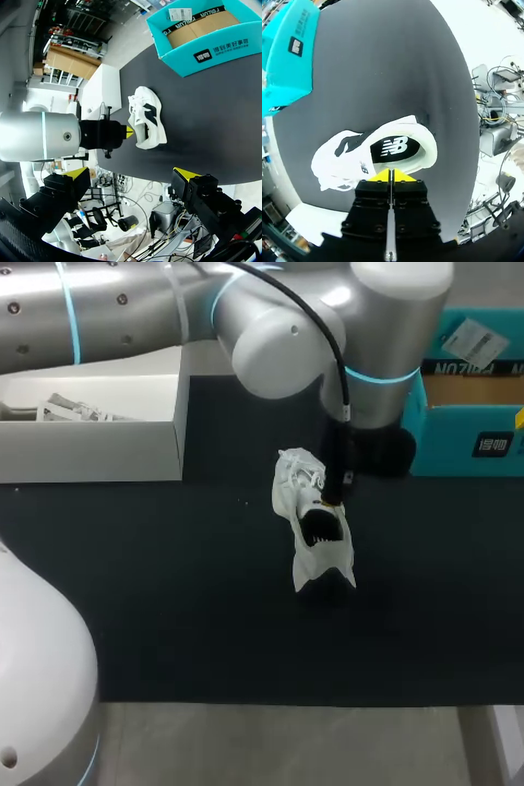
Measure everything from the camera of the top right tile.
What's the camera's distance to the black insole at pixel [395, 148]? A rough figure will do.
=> 21 centimetres.
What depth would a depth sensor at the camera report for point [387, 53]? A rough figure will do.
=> 22 centimetres.
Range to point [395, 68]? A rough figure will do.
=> 23 centimetres.
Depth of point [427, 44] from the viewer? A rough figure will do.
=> 21 centimetres.
